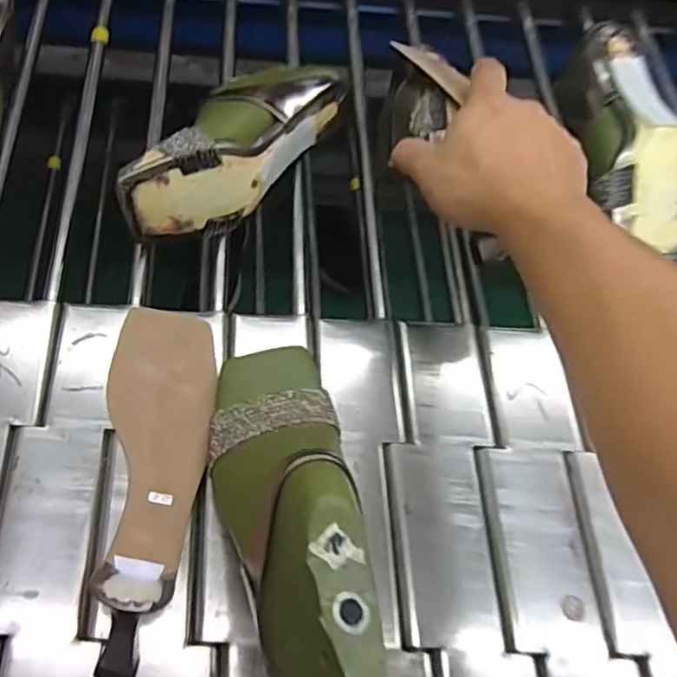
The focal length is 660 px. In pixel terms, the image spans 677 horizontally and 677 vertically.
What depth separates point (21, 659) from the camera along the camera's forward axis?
36.2 cm

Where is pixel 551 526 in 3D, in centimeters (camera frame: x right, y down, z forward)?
(13.2, 12.2, 48.4)

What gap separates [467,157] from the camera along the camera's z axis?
424 mm

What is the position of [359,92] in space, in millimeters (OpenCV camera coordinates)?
(13, -241, 641)

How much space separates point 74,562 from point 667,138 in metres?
0.565

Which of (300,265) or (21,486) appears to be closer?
(21,486)

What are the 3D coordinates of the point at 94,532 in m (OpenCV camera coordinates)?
(-0.157, 0.121, 0.403)

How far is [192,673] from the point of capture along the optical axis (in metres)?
0.390

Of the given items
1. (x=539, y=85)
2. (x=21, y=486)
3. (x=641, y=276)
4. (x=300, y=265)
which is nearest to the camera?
(x=641, y=276)

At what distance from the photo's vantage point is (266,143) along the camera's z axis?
1.667 ft

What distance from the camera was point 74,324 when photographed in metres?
0.456

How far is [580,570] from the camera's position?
47.4 cm

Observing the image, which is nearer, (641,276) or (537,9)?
(641,276)

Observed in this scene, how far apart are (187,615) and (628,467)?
0.258 meters

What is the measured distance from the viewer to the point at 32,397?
1.414ft

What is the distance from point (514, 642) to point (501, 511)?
79 millimetres

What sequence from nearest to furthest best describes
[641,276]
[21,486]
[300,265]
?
[641,276], [21,486], [300,265]

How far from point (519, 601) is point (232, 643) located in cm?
18.3

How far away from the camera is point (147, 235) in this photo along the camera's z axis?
1.587ft

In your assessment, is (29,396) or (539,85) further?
(539,85)

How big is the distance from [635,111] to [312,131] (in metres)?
0.278

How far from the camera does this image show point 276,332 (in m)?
0.502

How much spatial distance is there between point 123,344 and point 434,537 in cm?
27.7
